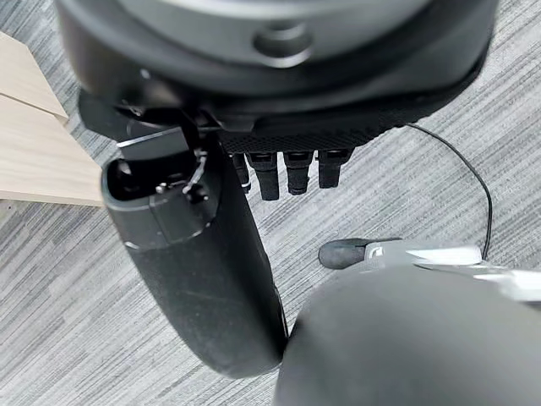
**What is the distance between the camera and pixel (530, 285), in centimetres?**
Approx. 11.1 centimetres.

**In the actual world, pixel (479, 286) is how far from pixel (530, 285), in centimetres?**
Approx. 3.7 centimetres.

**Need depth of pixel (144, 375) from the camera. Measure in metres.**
Approx. 0.678 metres.

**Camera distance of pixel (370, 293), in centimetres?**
Approx. 9.8 centimetres.

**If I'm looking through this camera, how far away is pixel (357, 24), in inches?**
Approx. 1.5 inches.

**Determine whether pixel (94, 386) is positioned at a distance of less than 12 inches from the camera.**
No.

